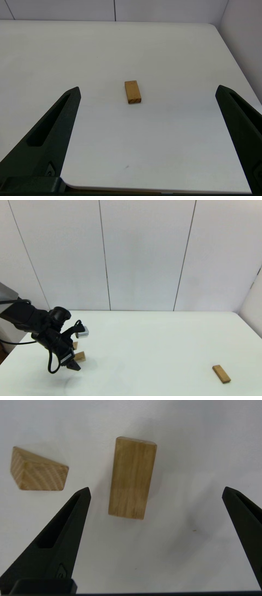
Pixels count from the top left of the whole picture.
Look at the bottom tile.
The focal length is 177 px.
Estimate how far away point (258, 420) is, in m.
0.143
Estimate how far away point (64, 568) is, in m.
0.079
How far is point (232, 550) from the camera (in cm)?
19.1
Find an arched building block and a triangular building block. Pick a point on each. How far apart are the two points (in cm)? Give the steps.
Arched building block: pixel (132, 477), depth: about 13.0 cm
Triangular building block: pixel (37, 469), depth: about 13.8 cm
Difference across the image: about 7.6 cm
Depth difference = 13.8 - 13.0 = 0.8 cm
Straight-line distance = sqrt(difference across the image^2 + depth difference^2) = sqrt(7.6^2 + 0.8^2) = 7.6 cm
